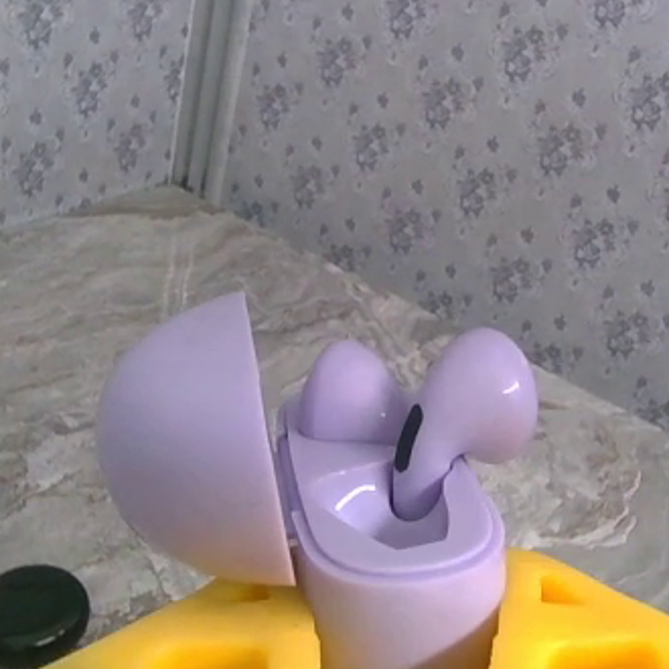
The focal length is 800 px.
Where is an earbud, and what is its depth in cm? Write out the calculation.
Pixel: (475, 404)
Edges: (418, 517), (513, 343)
Apparent span = √((513 - 418)² + (517 - 343)²) = 198 px
Actual span ≈ 2.2 cm
Distance = focal length · actual span / apparent span = 800 · 2.2 / 198 = 8.9 cm
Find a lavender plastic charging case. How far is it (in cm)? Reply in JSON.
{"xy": [404, 592], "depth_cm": 7.0}
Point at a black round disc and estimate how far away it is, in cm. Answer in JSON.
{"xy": [29, 613], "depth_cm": 34.4}
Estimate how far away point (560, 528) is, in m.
0.510
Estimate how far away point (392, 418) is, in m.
0.093
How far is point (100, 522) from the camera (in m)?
0.421
